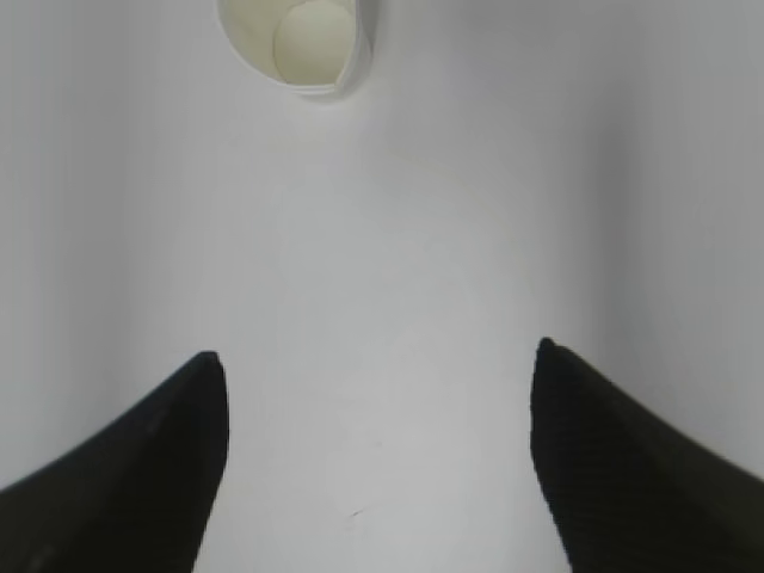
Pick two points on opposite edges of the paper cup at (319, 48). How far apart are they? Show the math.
Actual size ~ 8.3 cm
Edges: (234, 48), (369, 48)
Size in pixels = 369 - 234 = 135 px
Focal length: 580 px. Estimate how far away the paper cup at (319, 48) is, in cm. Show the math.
Distance from the camera = focal length * actual size / size in pixels = 580 * 8.3 / 135 = 35.7 cm
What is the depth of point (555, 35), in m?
0.338
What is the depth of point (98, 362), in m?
0.388
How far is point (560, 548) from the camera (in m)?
0.358
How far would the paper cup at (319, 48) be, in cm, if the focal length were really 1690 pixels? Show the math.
Distance from the camera = focal length * actual size / size in pixels = 1690 * 8.3 / 135 = 103.9 cm
